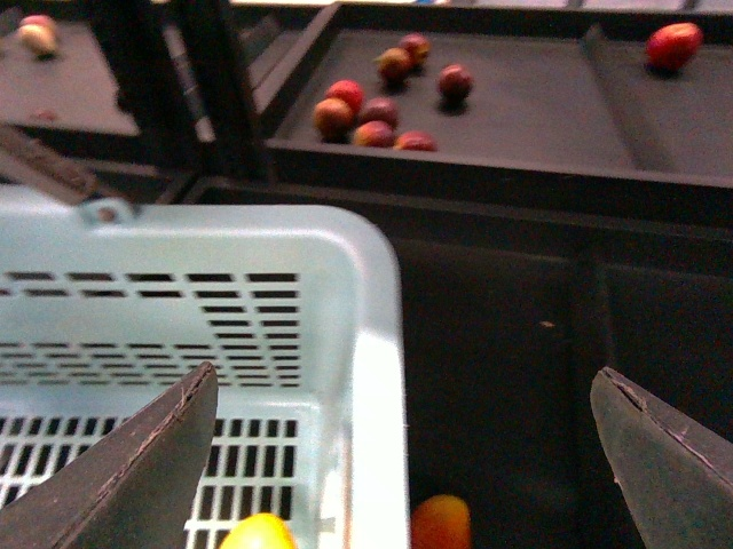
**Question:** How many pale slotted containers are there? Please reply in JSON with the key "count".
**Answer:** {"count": 1}

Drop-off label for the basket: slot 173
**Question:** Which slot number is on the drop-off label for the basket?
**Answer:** Slot 173

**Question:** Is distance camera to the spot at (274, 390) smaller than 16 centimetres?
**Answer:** no

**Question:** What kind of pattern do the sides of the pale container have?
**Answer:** They have rows of narrow slots cut through them.

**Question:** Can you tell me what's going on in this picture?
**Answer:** A pale slotted plastic basket sits on a dark surface split into sections, with small round reddish and orange fruit-like objects scattered about and two dark gripper fingers in the foreground.

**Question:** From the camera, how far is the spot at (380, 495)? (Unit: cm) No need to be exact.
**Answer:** 14 centimetres

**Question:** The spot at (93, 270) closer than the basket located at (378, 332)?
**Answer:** no

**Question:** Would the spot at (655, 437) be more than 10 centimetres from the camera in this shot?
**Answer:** no

